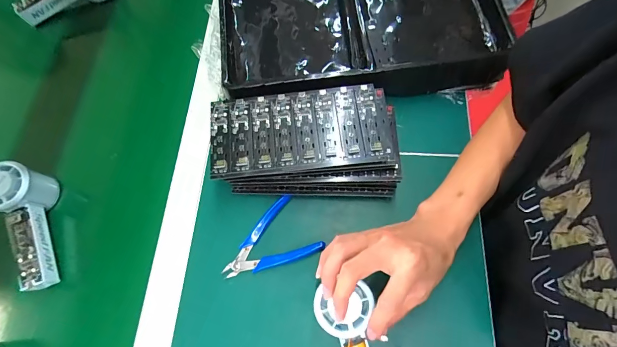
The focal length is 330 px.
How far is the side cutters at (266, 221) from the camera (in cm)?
39.1
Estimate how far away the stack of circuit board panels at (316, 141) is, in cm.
40.7
